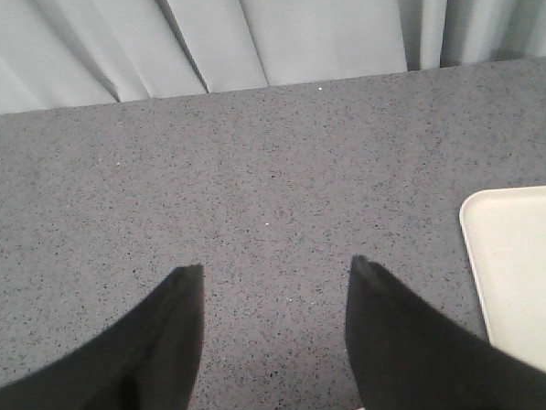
Which is the more distant of the spot at <291, 49> and the spot at <342, 350>? Reply in plain English. Answer: Probably the spot at <291, 49>.
Is the spot at <93, 349> farther from the camera than the spot at <198, 228>? Write 1 for yes and 0 for no. Answer: 0
Length of the straight line joining the spot at <525, 59> and the spot at <93, 349>? Reply in plain English. Answer: Straight line: 25.7 inches.
does the camera sit more than 54 inches from the spot at <525, 59>
Write 1 for yes and 0 for no. Answer: 0
Camera-to-spot at <268, 64> range? Reply in plain English. Answer: Roughly 23.9 inches.
